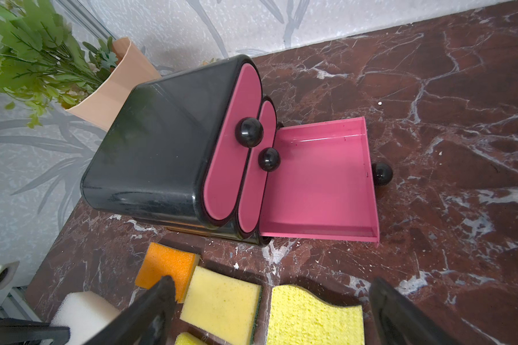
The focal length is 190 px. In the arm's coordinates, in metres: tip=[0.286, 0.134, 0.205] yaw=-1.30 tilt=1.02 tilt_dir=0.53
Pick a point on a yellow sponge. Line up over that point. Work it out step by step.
Yellow sponge: at (306, 320)
Going straight down, the gripper lands at: (329, 288)
Gap right in the image ≈ -0.028 m
Gap up in the image ≈ -0.032 m
Image right, in the arm's axes = (cos(yaw), sin(yaw)) = (cos(-1.30), sin(-1.30)) = (0.267, -0.964)
Image up, in the arm's axes = (-sin(yaw), cos(yaw)) = (0.964, 0.267)
Move = gap right × image right + gap up × image up = -0.028 × (0.267, -0.964) + (-0.032) × (0.964, 0.267) = (-0.038, 0.018) m
Goal = tip + move = (0.286, 0.134) + (-0.038, 0.018) = (0.248, 0.152) m
Distance to move = √((-0.038)² + 0.018²) = 0.042 m
Lined up already (within 0.02 m)? 0.042 ≥ 0.02, so no
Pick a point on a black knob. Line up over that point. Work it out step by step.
Black knob: at (248, 127)
Going straight down, the gripper lands at: (329, 288)
Gap right in the image ≈ -0.040 m
Gap up in the image ≈ 0.135 m
Image right, in the arm's axes = (cos(yaw), sin(yaw)) = (cos(-1.30), sin(-1.30)) = (0.267, -0.964)
Image up, in the arm's axes = (-sin(yaw), cos(yaw)) = (0.964, 0.267)
Move = gap right × image right + gap up × image up = -0.040 × (0.267, -0.964) + 0.135 × (0.964, 0.267) = (0.119, 0.075) m
Goal = tip + move = (0.286, 0.134) + (0.119, 0.075) = (0.405, 0.209) m
Distance to move = √(0.119² + 0.075²) = 0.141 m
Lined up already (within 0.02 m)? 0.141 ≥ 0.02, so no
